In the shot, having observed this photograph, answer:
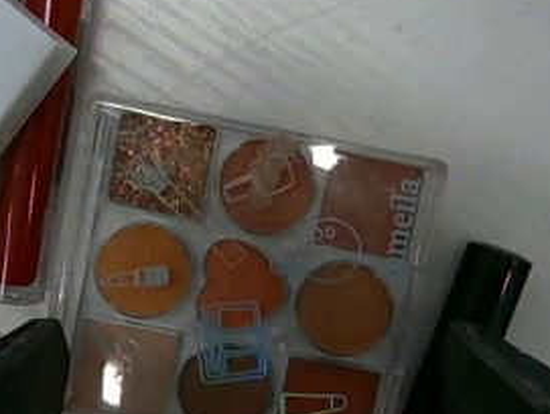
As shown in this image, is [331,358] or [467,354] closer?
[467,354]

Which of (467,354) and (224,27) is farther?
(224,27)

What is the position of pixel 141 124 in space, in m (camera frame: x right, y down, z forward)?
(-0.026, -0.016, 0.155)

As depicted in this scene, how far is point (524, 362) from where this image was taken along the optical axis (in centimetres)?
11.8

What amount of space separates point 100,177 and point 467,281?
0.07 metres

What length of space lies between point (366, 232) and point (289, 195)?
1.7cm

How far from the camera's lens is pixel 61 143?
15.2 centimetres

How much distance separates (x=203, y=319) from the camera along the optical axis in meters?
0.16

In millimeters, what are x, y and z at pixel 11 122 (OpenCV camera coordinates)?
(-46, -15, 138)

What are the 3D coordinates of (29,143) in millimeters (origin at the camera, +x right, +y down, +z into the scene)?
(-46, -12, 149)

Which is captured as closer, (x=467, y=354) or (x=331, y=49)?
(x=467, y=354)

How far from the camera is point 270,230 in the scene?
0.515ft

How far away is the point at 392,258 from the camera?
16.0cm

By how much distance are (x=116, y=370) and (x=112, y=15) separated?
0.230ft

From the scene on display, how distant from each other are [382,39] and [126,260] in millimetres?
67

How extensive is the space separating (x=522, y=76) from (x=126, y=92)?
0.08 metres

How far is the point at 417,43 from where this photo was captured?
0.16 metres

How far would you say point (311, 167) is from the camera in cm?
15.7

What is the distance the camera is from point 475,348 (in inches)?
4.99

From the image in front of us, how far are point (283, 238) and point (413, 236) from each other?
0.03 m

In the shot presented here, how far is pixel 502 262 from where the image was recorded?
0.15m
